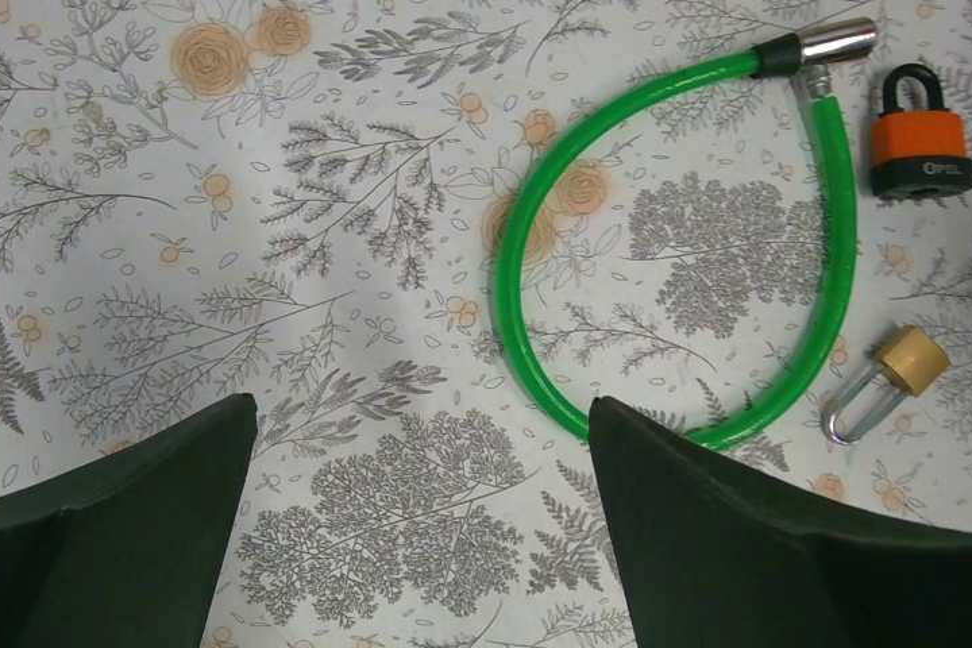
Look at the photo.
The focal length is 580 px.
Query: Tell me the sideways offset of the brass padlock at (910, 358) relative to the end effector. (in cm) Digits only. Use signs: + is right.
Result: 25.7
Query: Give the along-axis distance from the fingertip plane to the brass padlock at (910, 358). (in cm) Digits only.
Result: 10.3
